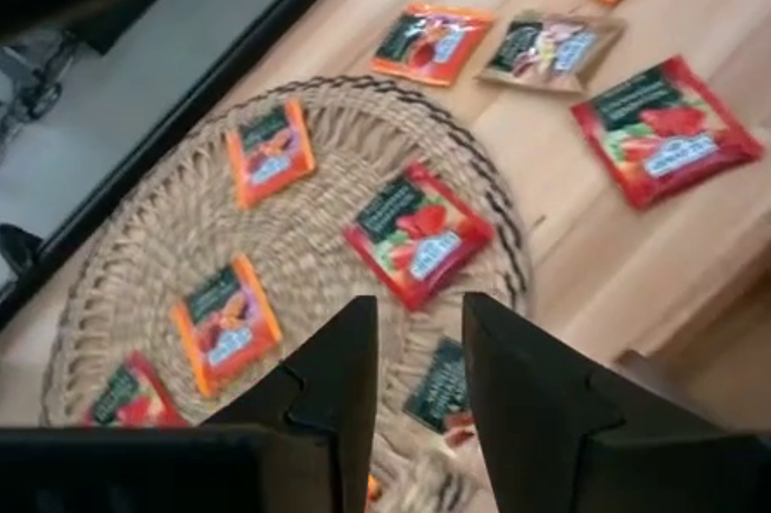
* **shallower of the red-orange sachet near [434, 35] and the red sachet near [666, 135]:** the red sachet
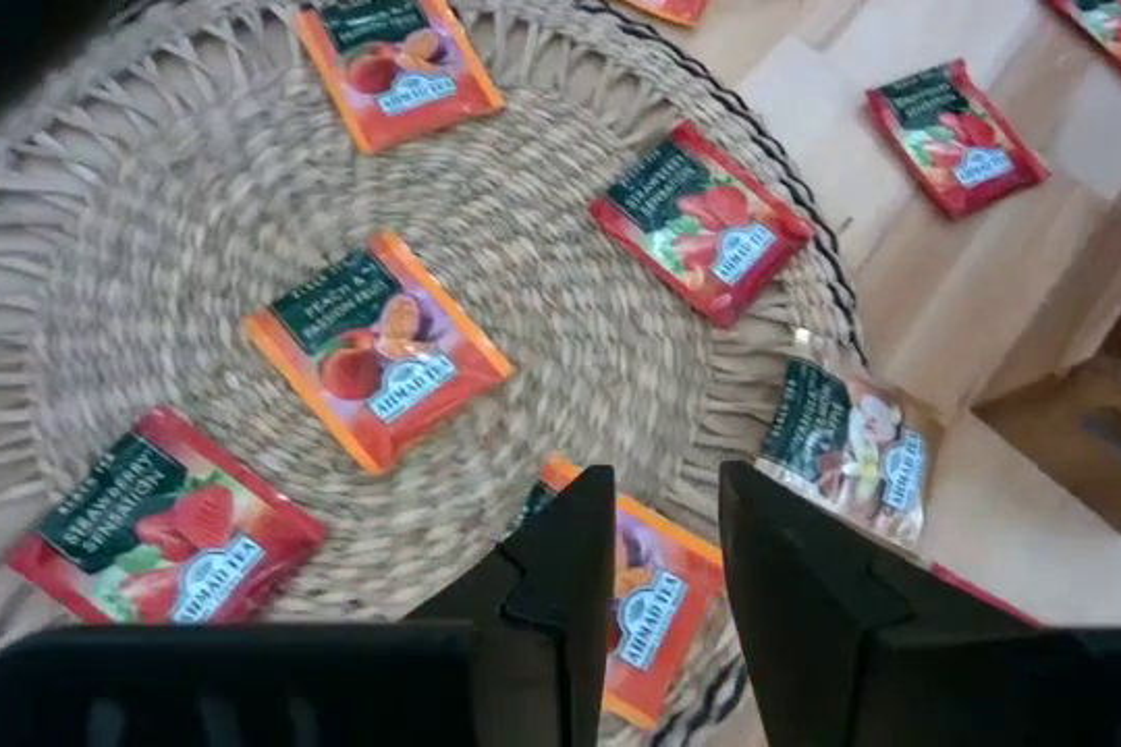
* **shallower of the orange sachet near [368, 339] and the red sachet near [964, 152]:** the orange sachet
